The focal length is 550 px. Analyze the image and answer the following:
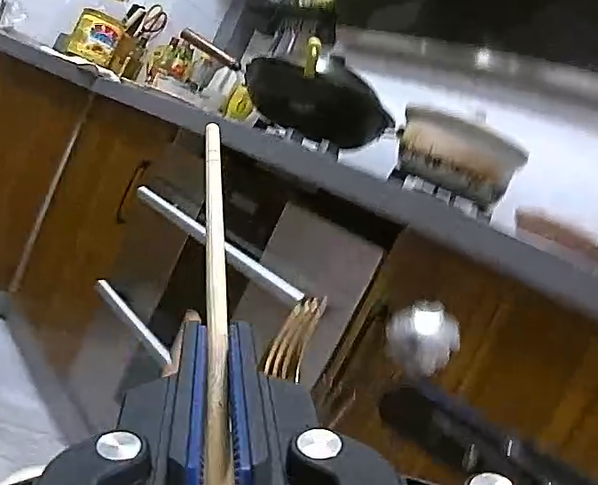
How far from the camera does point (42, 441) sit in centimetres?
105.3

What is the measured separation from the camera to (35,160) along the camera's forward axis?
135.6cm

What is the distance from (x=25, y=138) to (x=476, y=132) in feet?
3.672

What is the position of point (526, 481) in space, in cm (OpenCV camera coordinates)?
(6.7, 6.8, 13.8)

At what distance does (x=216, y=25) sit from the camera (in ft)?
6.153

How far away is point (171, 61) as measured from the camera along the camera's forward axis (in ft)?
5.629

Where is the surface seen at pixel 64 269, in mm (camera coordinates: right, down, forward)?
(-570, 70, 1253)

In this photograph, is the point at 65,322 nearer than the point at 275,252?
No

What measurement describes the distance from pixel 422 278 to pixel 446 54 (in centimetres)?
87.3

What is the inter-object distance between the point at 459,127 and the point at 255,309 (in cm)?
45.3

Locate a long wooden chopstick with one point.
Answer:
[214, 248]

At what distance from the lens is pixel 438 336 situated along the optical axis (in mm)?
194

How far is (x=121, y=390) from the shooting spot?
989mm

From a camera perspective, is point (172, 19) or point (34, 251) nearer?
point (34, 251)

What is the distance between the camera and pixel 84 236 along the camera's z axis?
122.4cm

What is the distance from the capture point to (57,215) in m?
1.354

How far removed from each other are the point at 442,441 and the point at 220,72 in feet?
5.653

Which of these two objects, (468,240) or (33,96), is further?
(33,96)
